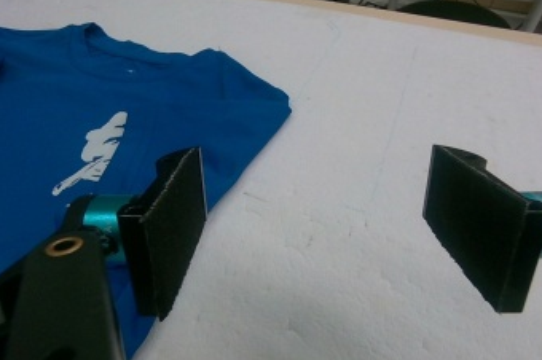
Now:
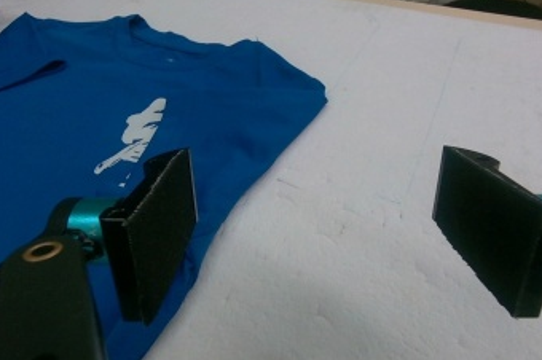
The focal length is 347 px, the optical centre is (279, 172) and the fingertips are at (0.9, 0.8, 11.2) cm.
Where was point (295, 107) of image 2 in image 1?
[260, 118]
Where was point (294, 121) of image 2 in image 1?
[259, 133]
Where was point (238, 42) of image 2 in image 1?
[200, 51]
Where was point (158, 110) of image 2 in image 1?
[119, 125]
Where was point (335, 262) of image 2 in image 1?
[304, 274]
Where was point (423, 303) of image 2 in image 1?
[389, 310]
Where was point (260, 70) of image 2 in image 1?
[223, 81]
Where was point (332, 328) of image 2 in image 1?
[303, 342]
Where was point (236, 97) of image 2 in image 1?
[200, 110]
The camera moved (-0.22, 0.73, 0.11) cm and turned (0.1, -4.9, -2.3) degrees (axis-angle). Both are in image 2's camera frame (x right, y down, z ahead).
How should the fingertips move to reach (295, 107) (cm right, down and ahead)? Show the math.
In image 1: (260, 118)
Lens distortion: small
Corrected for the turn = (260, 118) rotated by (-0.1, 4.9, 2.3) degrees = (292, 119)
Shift in y = 119 - 107 = 12 px
Pixels from centre = 119 - 172 = -53 px
Depth = (focal length * move down - pixels from centre * move ahead) / shift = (347 * 0.73 - (-53) * 0.11) / 12 = (253.31 - (-5.83)) / 12 = 259.14 / 12 = 21.6 cm
Right of the camera = (x - centre x) * depth / focal length = (295 - 279) * 21.6 / 347 = 1.0 cm
Down from the camera = (y - centre y) * depth / focal length = (107 - 172) * 21.6 / 347 = -4.0 cm
Offset = (right, down, depth) - fingertips = (1.0, -4.0, 21.6) - (0.9, 0.8, 11.2) = (0.1, -4.8, 10.4) cm
Is that point where the fingertips would close? no
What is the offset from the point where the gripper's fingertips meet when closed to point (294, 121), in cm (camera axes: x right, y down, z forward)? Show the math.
In image 1: (259, 133)
Lens distortion: small
Corrected for the turn = (259, 133) rotated by (-0.1, 4.9, 2.3) degrees = (290, 133)
Shift in y = 133 - 121 = 12 px
Pixels from centre = 133 - 172 = -39 px
Depth = (focal length * move down - pixels from centre * move ahead) / shift = (347 * 0.73 - (-39) * 0.11) / 12 = (253.31 - (-4.29)) / 12 = 257.6 / 12 = 21.5 cm
Right of the camera = (x - centre x) * depth / focal length = (294 - 279) * 21.5 / 347 = 0.9 cm
Down from the camera = (y - centre y) * depth / focal length = (121 - 172) * 21.5 / 347 = -3.2 cm
Offset = (right, down, depth) - fingertips = (0.9, -3.2, 21.5) - (0.9, 0.8, 11.2) = (0.0, -4.0, 10.3) cm
Is that point where the fingertips would close? no
